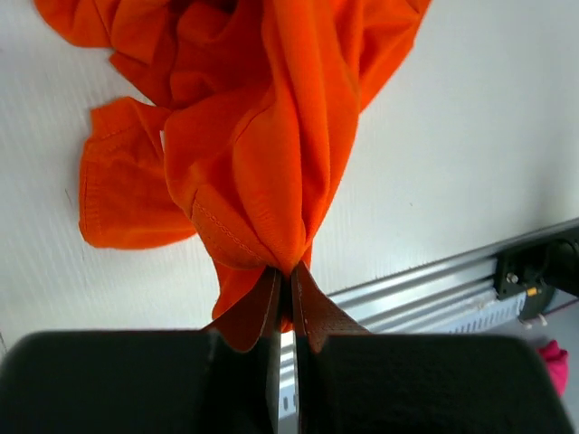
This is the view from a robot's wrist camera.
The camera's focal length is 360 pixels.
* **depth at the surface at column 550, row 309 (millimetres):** 535
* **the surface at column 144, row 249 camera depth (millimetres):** 248
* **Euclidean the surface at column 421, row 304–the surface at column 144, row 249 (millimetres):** 305
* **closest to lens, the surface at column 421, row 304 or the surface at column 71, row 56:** surface at column 71, row 56
